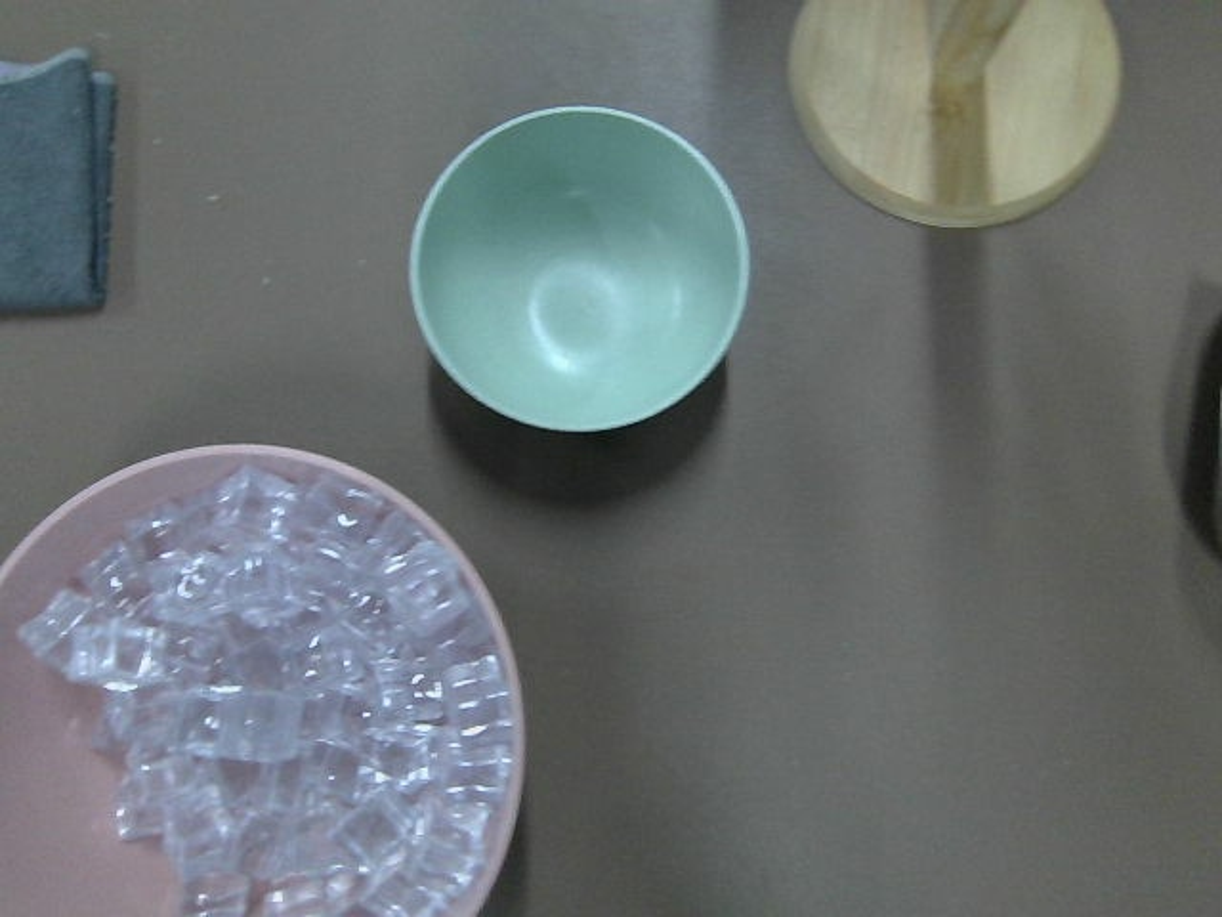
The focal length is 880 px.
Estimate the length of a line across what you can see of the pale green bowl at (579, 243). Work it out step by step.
Physical span ~ 13.4 cm
Edges: (411, 269), (747, 269)
Apparent span = 747 - 411 = 336 px
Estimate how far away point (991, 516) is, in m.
0.39
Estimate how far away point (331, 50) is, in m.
0.43
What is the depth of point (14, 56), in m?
0.44
